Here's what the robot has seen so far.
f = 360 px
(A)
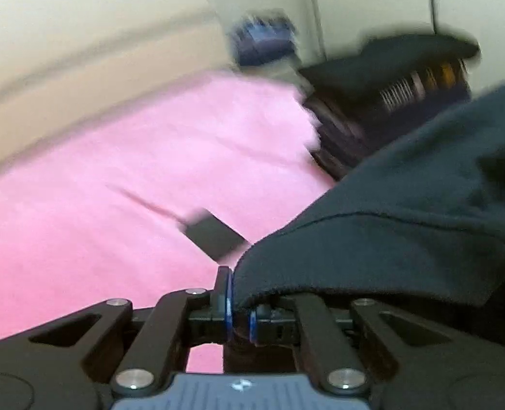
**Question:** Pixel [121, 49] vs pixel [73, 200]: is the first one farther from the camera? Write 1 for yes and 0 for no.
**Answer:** 1

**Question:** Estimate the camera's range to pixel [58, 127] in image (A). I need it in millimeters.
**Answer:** About 1518mm.

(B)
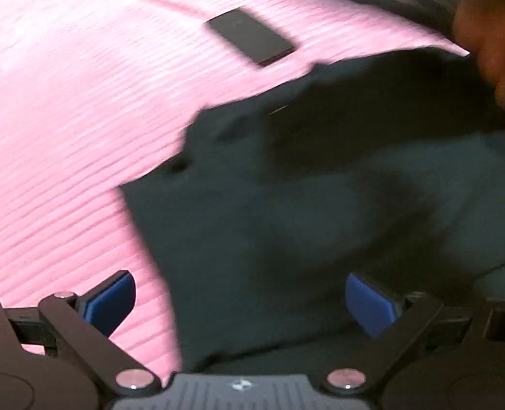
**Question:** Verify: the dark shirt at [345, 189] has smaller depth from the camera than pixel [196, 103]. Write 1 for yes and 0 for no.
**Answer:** 1

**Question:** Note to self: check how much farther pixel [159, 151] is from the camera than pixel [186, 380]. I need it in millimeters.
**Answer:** About 348mm.

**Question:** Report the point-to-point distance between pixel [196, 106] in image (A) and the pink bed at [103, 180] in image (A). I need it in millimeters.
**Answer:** About 559mm.

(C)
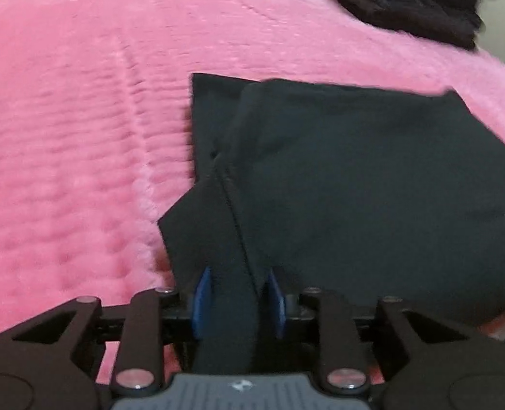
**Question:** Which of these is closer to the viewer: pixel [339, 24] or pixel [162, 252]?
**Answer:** Pixel [162, 252].

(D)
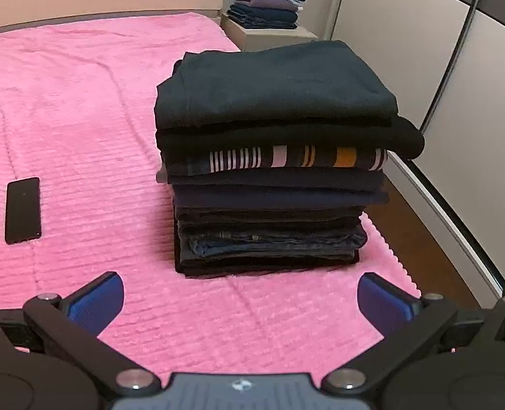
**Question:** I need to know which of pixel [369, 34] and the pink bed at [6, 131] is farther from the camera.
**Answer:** Pixel [369, 34].

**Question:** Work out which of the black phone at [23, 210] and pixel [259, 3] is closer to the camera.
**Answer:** The black phone at [23, 210].

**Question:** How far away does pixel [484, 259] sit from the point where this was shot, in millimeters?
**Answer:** About 1294mm.

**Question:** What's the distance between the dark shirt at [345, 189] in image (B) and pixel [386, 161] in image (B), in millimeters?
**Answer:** About 60mm.

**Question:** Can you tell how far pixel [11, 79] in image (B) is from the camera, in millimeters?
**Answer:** About 579mm.

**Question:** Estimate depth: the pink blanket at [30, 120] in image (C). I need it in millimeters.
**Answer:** About 255mm.

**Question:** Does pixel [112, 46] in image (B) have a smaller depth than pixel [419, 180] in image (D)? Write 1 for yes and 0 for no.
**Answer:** 1

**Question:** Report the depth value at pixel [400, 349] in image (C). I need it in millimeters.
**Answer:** About 74mm.

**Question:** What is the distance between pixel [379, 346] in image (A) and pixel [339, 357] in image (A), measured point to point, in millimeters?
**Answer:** About 12mm.

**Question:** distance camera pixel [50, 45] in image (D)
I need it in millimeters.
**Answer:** About 1171mm.

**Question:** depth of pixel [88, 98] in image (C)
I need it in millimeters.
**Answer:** About 290mm.

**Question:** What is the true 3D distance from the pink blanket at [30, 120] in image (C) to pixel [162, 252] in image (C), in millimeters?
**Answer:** About 181mm.

